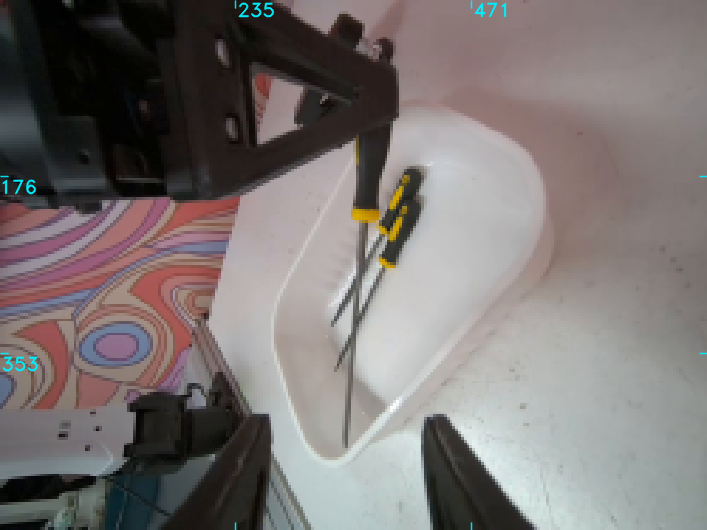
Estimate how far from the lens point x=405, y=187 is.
27.0 centimetres
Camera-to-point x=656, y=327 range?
15.1 centimetres
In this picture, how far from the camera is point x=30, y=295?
52.6 centimetres
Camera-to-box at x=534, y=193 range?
14.1 centimetres
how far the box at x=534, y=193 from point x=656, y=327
9.2 centimetres
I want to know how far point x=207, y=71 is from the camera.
9.2 centimetres
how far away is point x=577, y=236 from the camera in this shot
18.2 centimetres
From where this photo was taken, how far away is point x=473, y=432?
20.6 centimetres
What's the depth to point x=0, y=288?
50.1 centimetres
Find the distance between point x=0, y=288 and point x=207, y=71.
70.0 centimetres
